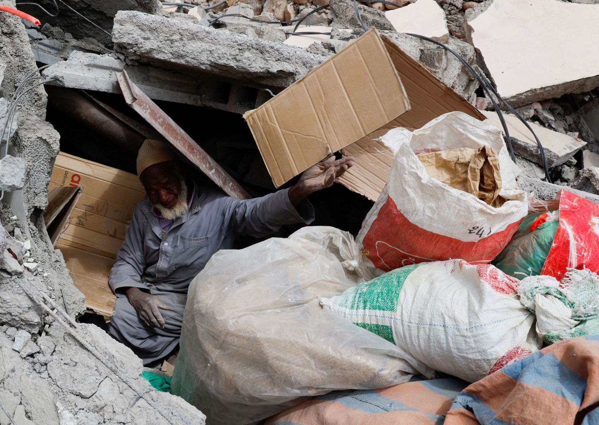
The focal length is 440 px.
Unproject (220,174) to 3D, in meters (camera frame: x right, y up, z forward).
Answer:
(-0.52, 0.25, 2.91)

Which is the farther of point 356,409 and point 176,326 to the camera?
point 176,326

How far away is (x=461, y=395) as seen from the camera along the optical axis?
1.40 m

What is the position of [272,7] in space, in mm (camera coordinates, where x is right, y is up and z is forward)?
(-285, 2189, 4684)

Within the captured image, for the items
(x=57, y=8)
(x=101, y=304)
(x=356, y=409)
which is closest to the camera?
(x=356, y=409)

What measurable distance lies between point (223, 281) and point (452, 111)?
4.42ft

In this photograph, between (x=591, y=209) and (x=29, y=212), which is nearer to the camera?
(x=591, y=209)

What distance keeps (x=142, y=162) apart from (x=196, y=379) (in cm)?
155

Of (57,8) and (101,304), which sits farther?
(57,8)

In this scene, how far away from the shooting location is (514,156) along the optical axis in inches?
117

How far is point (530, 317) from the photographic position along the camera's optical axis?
1.50 m

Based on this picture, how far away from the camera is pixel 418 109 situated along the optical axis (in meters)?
2.35

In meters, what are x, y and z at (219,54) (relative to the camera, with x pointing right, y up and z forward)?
(-0.46, 0.91, 2.52)

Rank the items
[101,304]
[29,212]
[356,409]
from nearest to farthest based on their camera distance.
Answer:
1. [356,409]
2. [29,212]
3. [101,304]

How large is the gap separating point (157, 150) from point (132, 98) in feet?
1.80

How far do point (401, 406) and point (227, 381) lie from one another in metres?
0.67

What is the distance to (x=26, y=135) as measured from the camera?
6.89 feet

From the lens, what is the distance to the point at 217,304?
1.79m

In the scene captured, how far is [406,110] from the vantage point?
2119 mm

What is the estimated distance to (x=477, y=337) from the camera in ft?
4.74

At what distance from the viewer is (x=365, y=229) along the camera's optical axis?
203 cm

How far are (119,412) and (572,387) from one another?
1.42m

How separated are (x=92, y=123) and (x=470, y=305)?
254 centimetres
